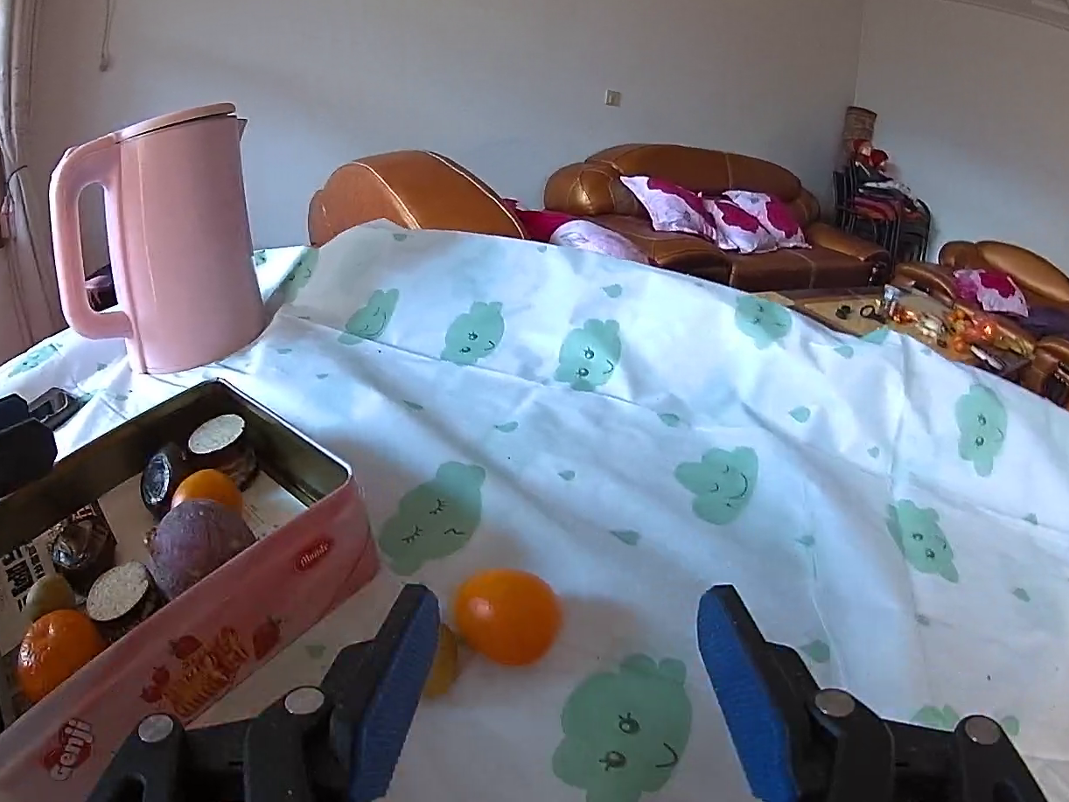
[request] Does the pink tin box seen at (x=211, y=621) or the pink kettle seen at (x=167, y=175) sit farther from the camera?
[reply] the pink kettle
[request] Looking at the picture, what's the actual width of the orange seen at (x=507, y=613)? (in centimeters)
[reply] 3.8 centimetres
